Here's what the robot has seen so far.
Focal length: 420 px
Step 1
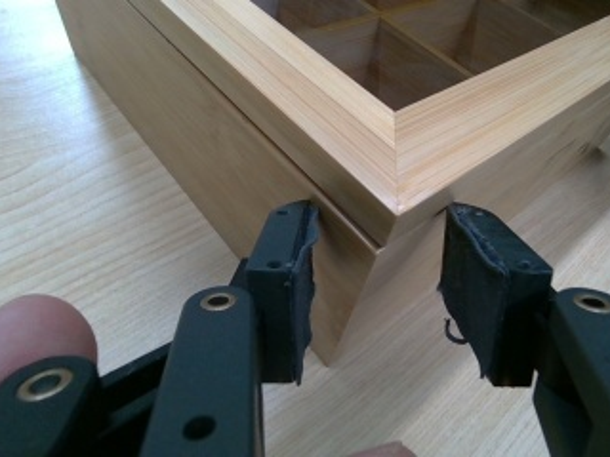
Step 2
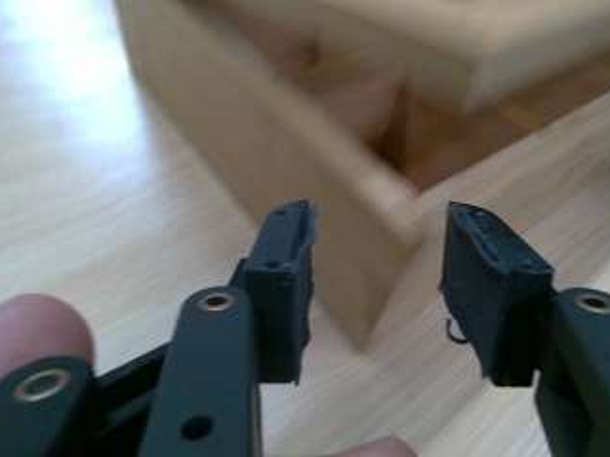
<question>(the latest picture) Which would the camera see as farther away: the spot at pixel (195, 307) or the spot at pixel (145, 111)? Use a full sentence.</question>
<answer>Of the spot at pixel (195, 307) and the spot at pixel (145, 111), the more remote from the camera is the spot at pixel (145, 111).</answer>
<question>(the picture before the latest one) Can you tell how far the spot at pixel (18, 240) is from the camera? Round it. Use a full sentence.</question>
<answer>The spot at pixel (18, 240) is at a depth of 7 inches.</answer>
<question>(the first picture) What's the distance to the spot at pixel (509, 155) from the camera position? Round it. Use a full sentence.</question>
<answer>The spot at pixel (509, 155) has a depth from the camera of 4 inches.</answer>
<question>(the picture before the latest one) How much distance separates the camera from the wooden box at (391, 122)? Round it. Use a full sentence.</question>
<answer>The depth at the wooden box at (391, 122) is 4 inches.</answer>
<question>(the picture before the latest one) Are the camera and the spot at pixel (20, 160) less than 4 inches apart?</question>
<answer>no</answer>
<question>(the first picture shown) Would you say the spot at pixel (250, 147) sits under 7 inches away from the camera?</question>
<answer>yes</answer>
